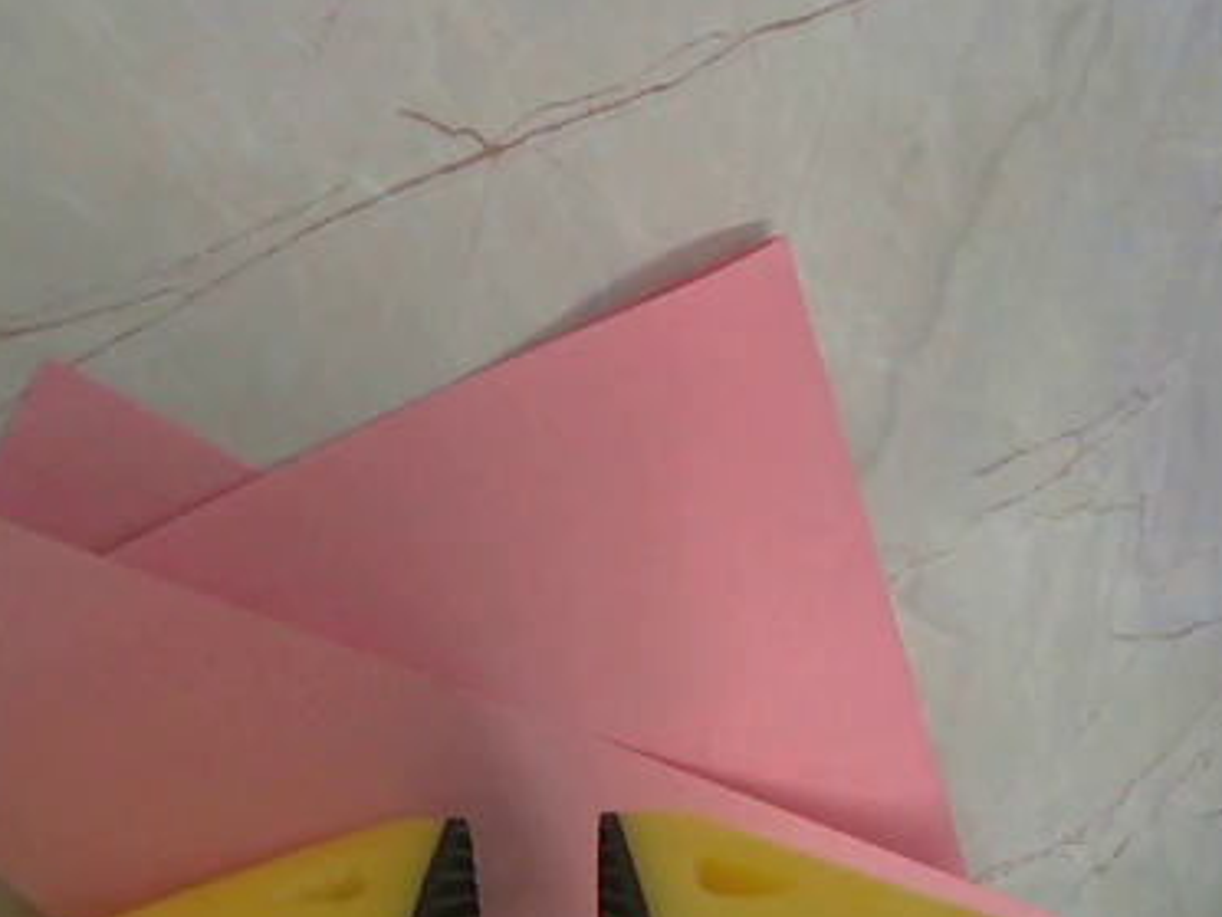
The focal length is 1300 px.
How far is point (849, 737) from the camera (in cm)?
11.9
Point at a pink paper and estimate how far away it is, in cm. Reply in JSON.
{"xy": [612, 534], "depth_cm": 10.2}
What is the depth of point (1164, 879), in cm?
15.2
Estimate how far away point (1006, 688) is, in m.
0.133
